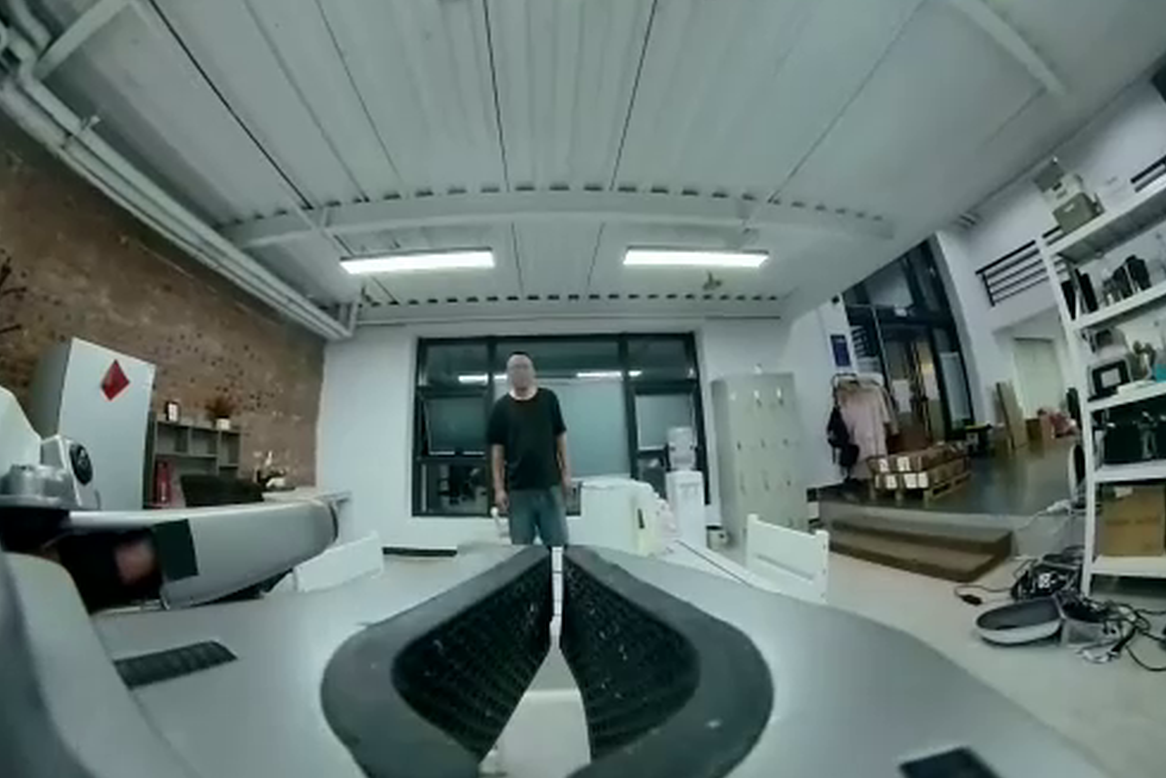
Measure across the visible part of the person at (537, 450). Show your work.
Physical size ≈ 50.8 cm
Opposite edges: (490, 454), (566, 449)
Size in the image = √((566 - 490)² + (454 - 449)²) = 76 px
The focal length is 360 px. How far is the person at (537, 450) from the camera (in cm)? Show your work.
Depth = focal length × physical size / size in the image = 360 × 50.8 / 76 = 240.6 cm
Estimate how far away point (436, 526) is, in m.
3.710
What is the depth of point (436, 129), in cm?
180.6
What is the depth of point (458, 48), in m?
1.326
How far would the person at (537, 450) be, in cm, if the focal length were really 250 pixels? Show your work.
Depth = focal length × physical size / size in the image = 250 × 50.8 / 76 = 167.1 cm
